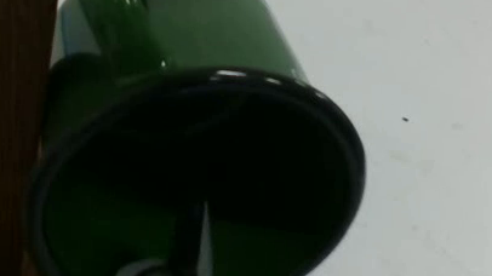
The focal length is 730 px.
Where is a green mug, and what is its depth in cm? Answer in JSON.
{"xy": [255, 141], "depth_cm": 24.0}
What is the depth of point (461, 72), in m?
0.435
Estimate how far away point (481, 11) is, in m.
0.494
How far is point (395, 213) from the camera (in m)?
0.334
